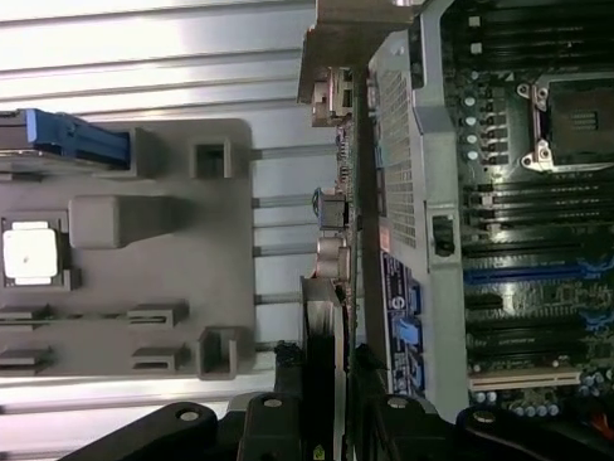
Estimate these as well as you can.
1. Could you tell me how far apart pixel column 453, row 267 and the point at column 335, row 272 really are, in centimeters?
~10.9 cm.
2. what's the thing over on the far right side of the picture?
it's a computer motherboard with an empty-looking cpu socket and rows of slots.
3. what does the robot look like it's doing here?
it seems to be handling a circuit board held in its gripper, probably as part of putting together or taking apart a computer.
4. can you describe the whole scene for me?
a black gripper at the bottom is holding a circuit board edge-on in the middle of the view. on the left there's a grey tray with shaped holders and a few parts in it, sitting on a ridged metal surface. on the right is an open computer with its slots and sockets showing.
5. Please tell me the depth of pixel column 554, row 383 as seen from the camera. (Unit: centimeters)
~38.5 cm.
